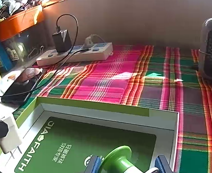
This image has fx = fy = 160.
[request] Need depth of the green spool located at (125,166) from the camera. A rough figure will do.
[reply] 9 centimetres
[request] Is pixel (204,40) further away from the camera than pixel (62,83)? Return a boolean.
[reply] false
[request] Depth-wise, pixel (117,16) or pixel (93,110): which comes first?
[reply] pixel (93,110)
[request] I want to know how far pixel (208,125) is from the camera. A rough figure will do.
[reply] 19 centimetres
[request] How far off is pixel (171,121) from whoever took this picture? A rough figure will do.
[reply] 18 centimetres
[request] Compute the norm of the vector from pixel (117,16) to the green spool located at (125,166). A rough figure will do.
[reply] 51 centimetres
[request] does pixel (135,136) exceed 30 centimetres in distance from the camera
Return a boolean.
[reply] false
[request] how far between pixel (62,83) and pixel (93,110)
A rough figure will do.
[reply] 16 centimetres
